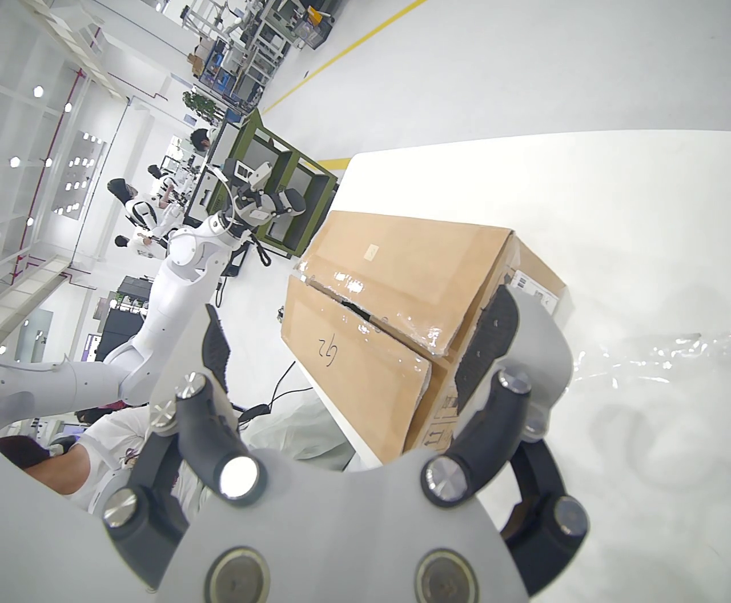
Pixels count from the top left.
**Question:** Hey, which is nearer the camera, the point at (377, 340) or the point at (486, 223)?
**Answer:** The point at (377, 340)

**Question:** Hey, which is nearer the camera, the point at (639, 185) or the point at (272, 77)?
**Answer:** The point at (639, 185)

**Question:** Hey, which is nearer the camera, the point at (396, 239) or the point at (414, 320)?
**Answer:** The point at (414, 320)

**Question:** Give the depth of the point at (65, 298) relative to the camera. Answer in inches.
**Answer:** 197.6 inches

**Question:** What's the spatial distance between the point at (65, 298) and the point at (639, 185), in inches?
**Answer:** 299.8 inches

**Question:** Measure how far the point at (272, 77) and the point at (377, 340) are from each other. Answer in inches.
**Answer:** 271.8 inches

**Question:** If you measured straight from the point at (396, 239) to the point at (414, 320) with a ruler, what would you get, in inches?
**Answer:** 4.2 inches

